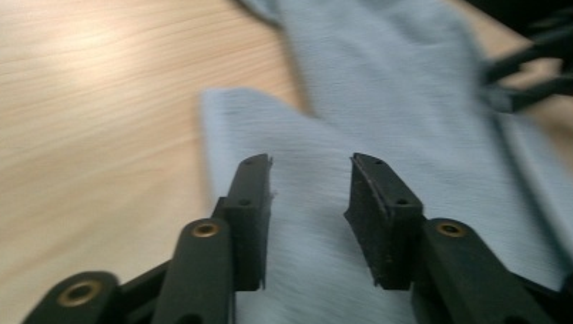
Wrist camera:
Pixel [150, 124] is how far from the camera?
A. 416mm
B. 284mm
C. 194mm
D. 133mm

C. 194mm

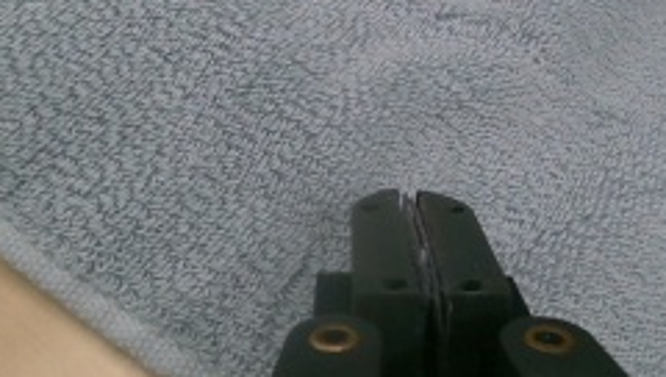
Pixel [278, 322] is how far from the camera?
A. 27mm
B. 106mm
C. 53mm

B. 106mm

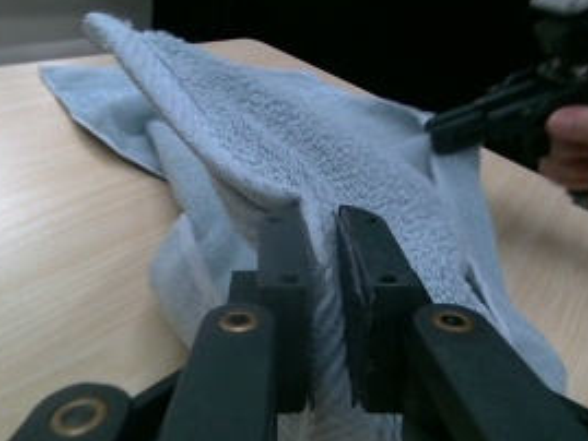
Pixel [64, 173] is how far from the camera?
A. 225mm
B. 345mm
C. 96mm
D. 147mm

B. 345mm

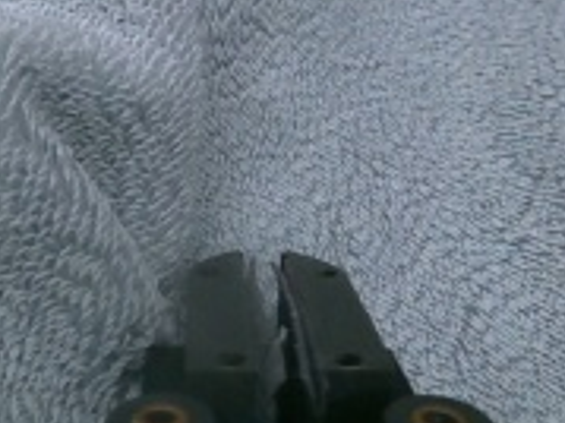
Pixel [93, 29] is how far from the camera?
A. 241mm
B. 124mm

B. 124mm

